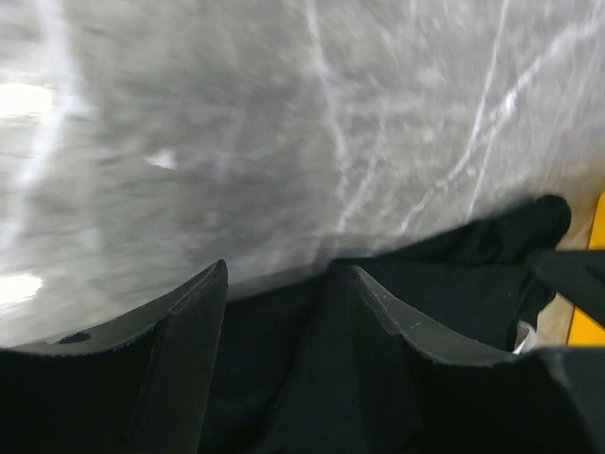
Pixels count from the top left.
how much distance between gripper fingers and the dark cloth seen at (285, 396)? 101mm
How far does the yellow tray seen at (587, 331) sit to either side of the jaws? Right 298mm
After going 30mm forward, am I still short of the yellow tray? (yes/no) Yes
